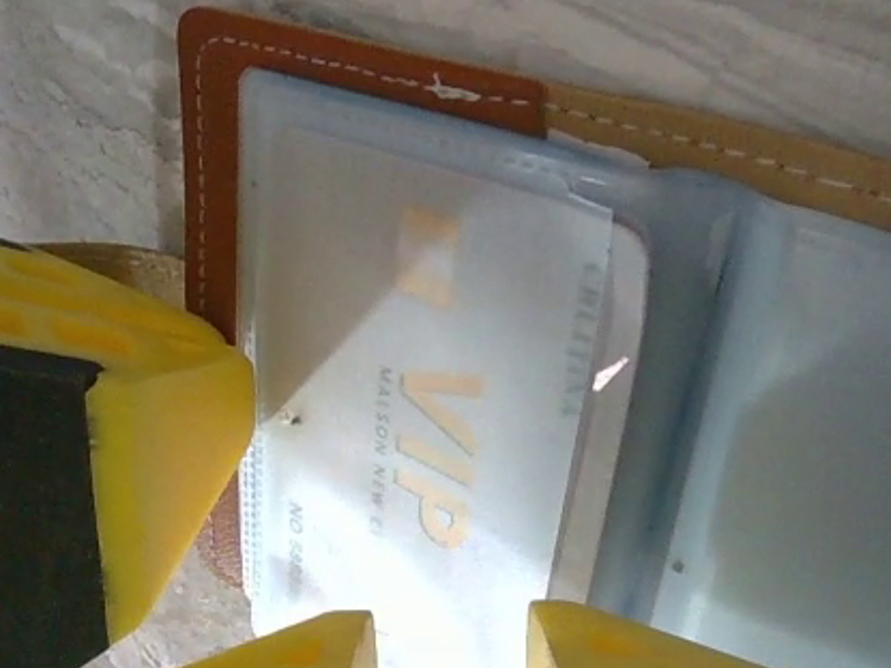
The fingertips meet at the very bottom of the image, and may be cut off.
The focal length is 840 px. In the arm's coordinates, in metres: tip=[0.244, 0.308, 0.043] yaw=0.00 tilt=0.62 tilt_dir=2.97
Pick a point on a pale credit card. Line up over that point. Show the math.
Pale credit card: at (400, 394)
Going straight down, the gripper lands at: (524, 571)
Gap right in the image ≈ -0.019 m
Gap up in the image ≈ 0.020 m
Image right, in the arm's axes = (cos(yaw), sin(yaw)) = (cos(0.00), sin(0.00)) = (1.000, 0.000)
Image up, in the arm's axes = (-sin(yaw), cos(yaw)) = (0.000, 1.000)
Move = gap right * image right + gap up * image up = -0.019 * (1.000, 0.000) + 0.020 * (0.000, 1.000) = (-0.019, 0.020) m
New position = tip + move = (0.244, 0.308) + (-0.019, 0.020) = (0.225, 0.328) m
Distance to move = sqrt((-0.019)^2 + 0.020^2) = 0.028 m
Lined up before moving (within 0.02 m)? 0.028 >= 0.02, so no
